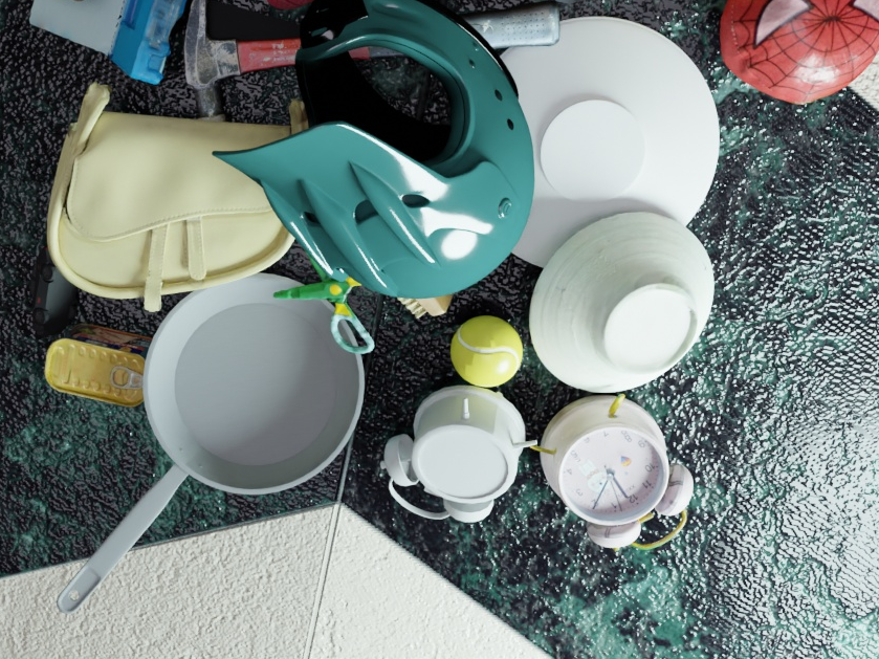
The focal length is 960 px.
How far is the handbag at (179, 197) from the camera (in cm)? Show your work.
Edge pixels: (47, 236), (292, 238)
Real span ≈ 21.5 cm
Span in the image = √((292 - 47)² + (238 - 236)²) = 245 px
Distance from the camera = focal length × real span / span in the image = 960 × 21.5 / 245 = 84.2 cm
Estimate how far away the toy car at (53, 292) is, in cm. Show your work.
Edge pixels: (44, 246), (40, 338)
Real span ≈ 8.8 cm
Span in the image = √((44 - 40)² + (338 - 246)²) = 92 px
Distance from the camera = focal length × real span / span in the image = 960 × 8.8 / 92 = 91.8 cm
